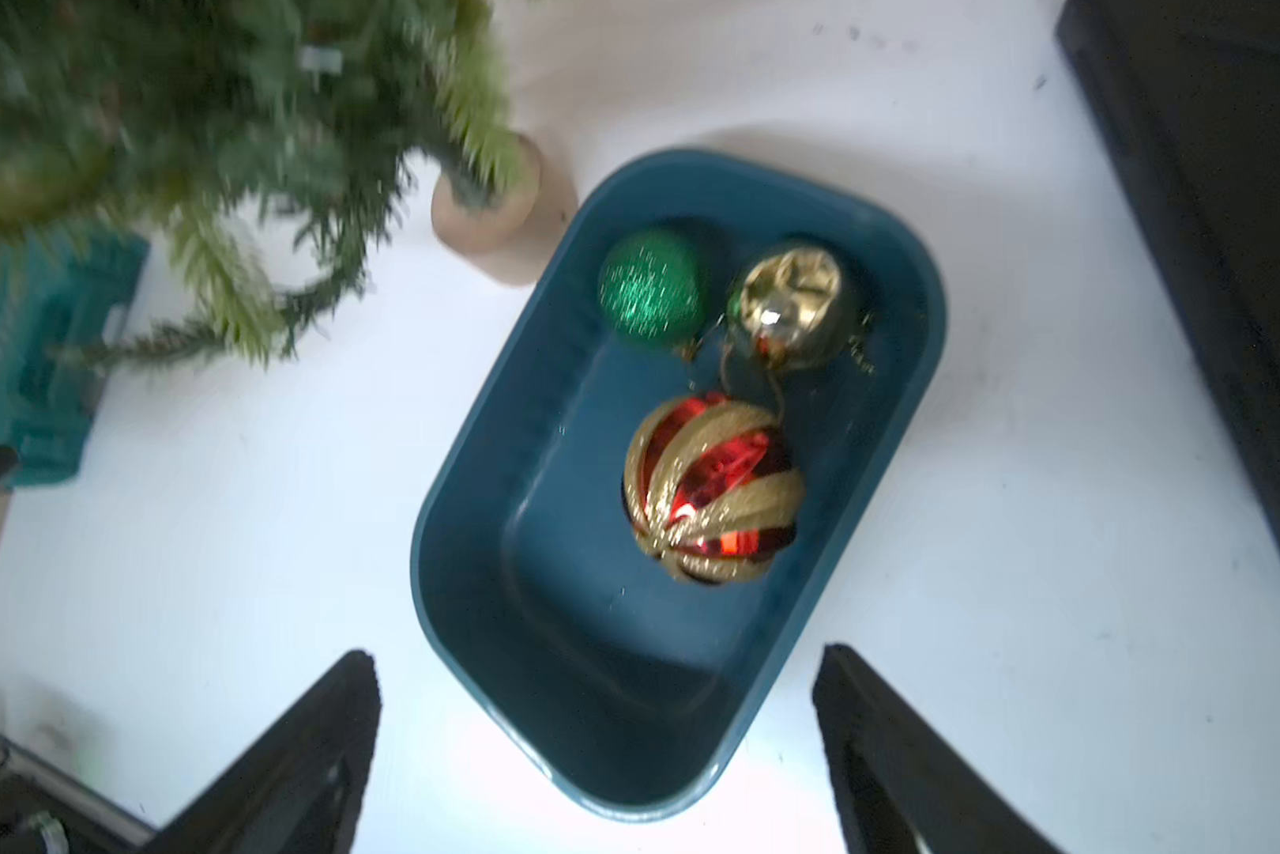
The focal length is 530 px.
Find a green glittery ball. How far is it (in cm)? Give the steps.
Location: (654, 272)
Opposite edges: (599, 286), (703, 289)
Size in the image = sqrt((703 - 599)^2 + (289 - 286)^2) = 104 px
Real size: about 5.0 cm
Depth = focal length * real size / size in the image = 530 * 5.0 / 104 = 25.5 cm
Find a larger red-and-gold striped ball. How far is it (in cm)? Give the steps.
Location: (712, 485)
Opposite edges: (623, 488), (803, 488)
Size in the image = 803 - 623 = 180 px
Real size: about 7.2 cm
Depth = focal length * real size / size in the image = 530 * 7.2 / 180 = 21.2 cm
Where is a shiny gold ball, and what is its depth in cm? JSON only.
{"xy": [796, 298], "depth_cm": 22.1}
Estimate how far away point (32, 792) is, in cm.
43.1
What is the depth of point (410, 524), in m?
0.34
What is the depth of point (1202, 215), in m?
0.20
